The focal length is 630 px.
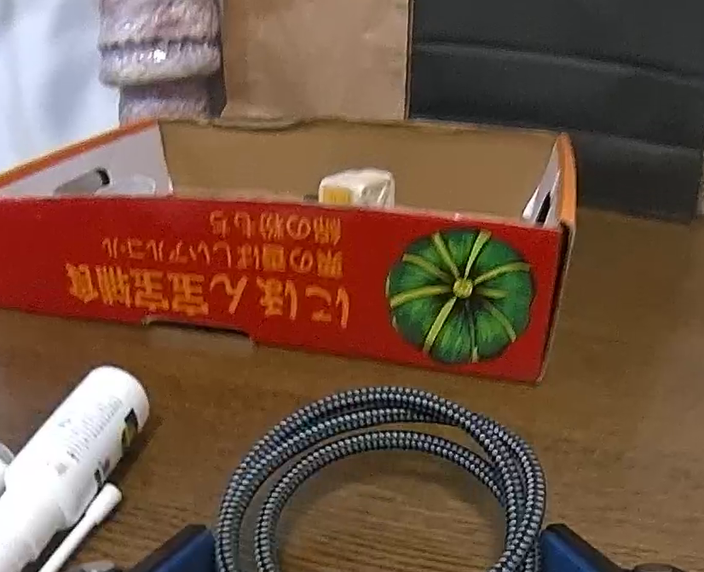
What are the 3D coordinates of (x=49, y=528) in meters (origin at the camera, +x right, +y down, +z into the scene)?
(-0.091, 0.068, 0.162)

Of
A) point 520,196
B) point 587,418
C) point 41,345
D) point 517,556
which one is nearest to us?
point 517,556

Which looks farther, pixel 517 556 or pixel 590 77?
pixel 590 77

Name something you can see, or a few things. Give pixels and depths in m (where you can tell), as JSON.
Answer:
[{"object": "red cardboard box", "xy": [256, 274], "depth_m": 0.274}, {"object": "white bottle", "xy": [68, 473], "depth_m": 0.175}, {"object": "coiled braided cable", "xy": [383, 522]}]

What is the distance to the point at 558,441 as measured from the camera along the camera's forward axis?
0.225 meters

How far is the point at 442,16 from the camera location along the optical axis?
502mm

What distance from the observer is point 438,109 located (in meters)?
0.531

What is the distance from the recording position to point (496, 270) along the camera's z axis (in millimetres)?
241

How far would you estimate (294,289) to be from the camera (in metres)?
0.272

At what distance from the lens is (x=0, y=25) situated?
0.768 meters

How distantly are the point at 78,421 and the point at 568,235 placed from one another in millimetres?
188

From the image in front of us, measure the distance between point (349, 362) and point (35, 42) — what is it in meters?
0.762

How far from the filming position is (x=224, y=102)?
688mm

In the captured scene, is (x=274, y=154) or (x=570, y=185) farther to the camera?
(x=274, y=154)

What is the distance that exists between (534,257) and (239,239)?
0.400 feet

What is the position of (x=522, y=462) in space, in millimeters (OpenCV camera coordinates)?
(41, 41, 143)

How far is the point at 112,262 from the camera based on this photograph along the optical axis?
295 millimetres

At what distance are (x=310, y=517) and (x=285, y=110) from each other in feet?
1.644
